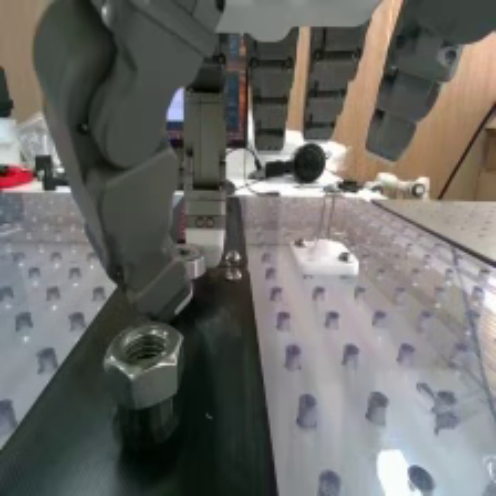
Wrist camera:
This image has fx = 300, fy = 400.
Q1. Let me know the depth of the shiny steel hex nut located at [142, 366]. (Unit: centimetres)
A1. 7.2 centimetres

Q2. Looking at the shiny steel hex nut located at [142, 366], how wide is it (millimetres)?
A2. 19 millimetres

